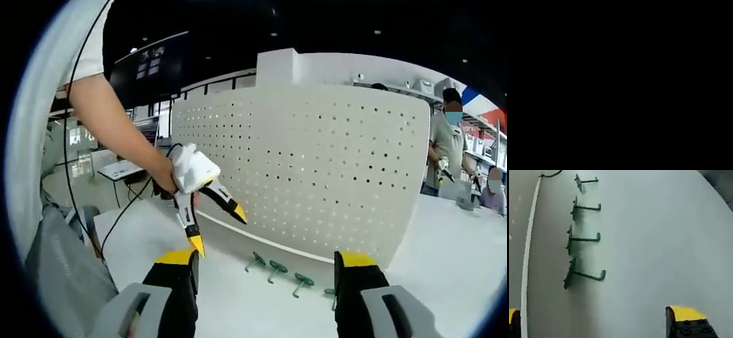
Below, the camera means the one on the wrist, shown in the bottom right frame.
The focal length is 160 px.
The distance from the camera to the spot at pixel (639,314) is 0.170 metres.
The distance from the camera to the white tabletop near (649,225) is 0.226 metres.
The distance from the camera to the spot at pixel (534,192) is 0.274 metres.
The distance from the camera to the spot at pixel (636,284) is 0.187 metres.
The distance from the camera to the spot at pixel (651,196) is 0.254 metres.
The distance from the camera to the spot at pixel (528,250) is 0.214 metres.
